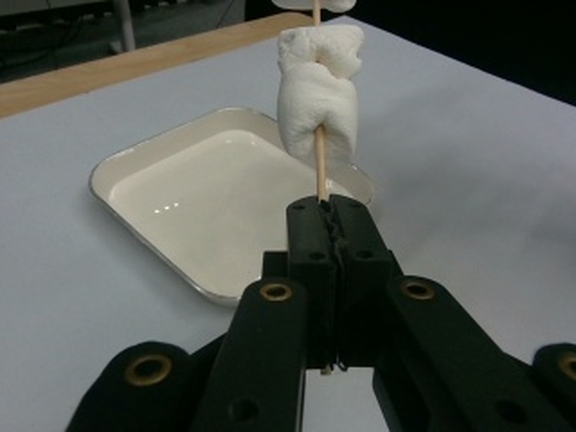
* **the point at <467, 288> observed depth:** 9.7 inches
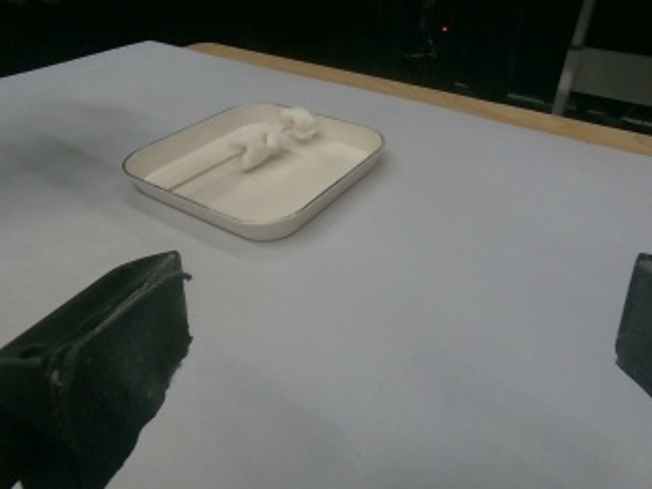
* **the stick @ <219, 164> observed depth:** 13.6 inches
